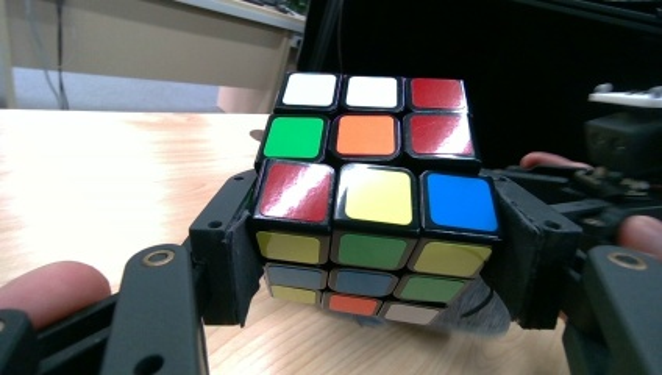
**What's the camera depth reading for the surface at column 292, row 358, in centimeters? Roughly is fine.**
22

**Tell me the distance from the viewpoint to the surface at column 600, row 39. Give it in centimeters. Roughly is fine.**
98

**Less than 3 cm from the camera: is that where the surface at column 92, row 296 is?**
No

**is the camera less than 5 cm away from the surface at column 437, row 121**
No

**Is the camera more than 7.7 cm away from the surface at column 284, row 283?**
Yes

